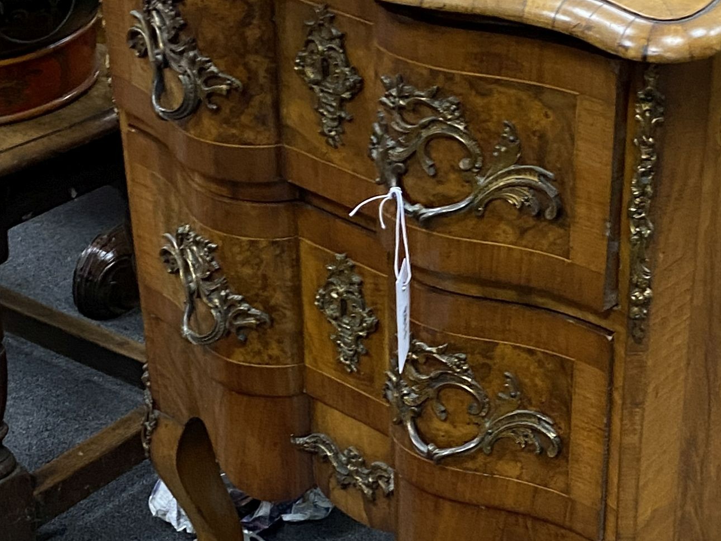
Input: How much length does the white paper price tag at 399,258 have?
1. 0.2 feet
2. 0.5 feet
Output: 2. 0.5 feet
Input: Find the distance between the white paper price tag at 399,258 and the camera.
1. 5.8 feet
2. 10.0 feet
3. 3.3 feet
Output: 1. 5.8 feet
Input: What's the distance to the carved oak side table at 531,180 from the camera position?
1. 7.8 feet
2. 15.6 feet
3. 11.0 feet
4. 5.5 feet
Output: 4. 5.5 feet
